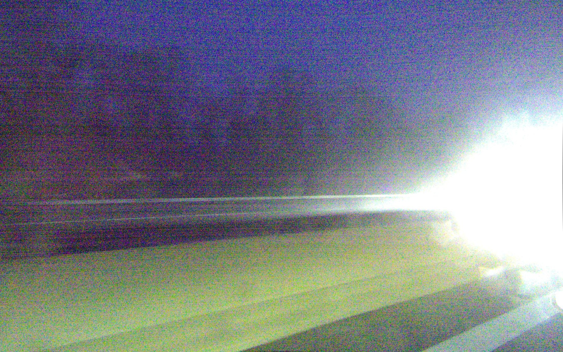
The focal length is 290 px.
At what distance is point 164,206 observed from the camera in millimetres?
27349

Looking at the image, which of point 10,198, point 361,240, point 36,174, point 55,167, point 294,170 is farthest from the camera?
point 294,170

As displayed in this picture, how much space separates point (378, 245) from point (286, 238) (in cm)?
140

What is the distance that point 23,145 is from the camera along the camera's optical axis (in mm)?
28704

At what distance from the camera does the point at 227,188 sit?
117 ft

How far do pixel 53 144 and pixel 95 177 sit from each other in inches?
194

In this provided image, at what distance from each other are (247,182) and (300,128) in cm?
1158

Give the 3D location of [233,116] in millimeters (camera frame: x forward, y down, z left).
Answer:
(54370, -11177, 9416)

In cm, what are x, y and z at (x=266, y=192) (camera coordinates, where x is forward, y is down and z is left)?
(3822, 182, 223)

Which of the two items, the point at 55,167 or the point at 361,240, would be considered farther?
the point at 55,167

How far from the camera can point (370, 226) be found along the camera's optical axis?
3749 millimetres

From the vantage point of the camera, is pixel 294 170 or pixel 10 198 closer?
pixel 10 198

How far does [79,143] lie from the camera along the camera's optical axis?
28.5 metres

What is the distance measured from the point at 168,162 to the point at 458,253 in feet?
113

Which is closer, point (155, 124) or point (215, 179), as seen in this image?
point (155, 124)

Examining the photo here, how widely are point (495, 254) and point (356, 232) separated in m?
3.32

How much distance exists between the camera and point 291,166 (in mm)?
45057

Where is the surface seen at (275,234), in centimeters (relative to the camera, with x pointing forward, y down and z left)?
(312, 59, 8)

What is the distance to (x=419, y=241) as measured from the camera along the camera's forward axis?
416 cm

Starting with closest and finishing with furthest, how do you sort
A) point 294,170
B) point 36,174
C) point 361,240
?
point 361,240, point 36,174, point 294,170

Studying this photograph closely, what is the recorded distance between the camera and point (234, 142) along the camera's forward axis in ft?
174

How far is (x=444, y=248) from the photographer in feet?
14.5

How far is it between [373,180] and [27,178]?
48937mm
